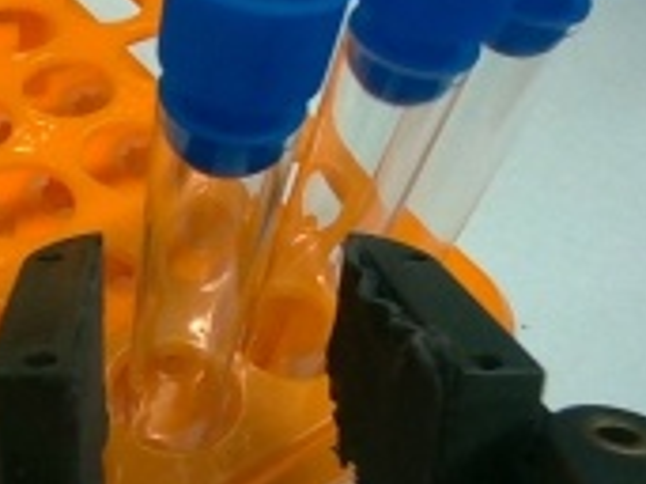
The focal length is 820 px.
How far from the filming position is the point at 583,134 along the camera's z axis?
268 millimetres

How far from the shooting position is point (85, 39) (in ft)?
0.548

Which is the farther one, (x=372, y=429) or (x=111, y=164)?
(x=111, y=164)

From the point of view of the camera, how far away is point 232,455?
0.117 meters

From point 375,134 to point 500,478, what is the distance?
0.131 ft

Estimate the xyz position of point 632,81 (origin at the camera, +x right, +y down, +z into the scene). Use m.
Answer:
(0.097, -0.052, 0.294)

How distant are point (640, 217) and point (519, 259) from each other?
0.044 metres

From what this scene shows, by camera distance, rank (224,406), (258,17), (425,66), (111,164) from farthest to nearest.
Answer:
(111,164), (224,406), (425,66), (258,17)

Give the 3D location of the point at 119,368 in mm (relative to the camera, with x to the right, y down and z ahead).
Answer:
(-26, 16, 103)

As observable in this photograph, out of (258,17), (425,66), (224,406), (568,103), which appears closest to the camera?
(258,17)

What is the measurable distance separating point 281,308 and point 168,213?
0.041 metres

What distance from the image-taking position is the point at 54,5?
17.2 cm

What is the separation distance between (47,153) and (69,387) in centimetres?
8.5

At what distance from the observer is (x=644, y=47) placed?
1.017 feet

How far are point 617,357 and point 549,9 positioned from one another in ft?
0.432

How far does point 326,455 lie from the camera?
12.4cm

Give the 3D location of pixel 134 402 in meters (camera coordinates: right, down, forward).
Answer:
(-0.025, 0.022, 0.107)

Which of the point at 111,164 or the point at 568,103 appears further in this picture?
the point at 568,103

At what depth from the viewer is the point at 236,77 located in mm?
70

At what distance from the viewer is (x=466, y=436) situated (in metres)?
0.076

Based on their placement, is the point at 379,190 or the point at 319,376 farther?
the point at 319,376

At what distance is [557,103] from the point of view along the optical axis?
277mm

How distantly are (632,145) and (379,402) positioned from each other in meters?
0.207
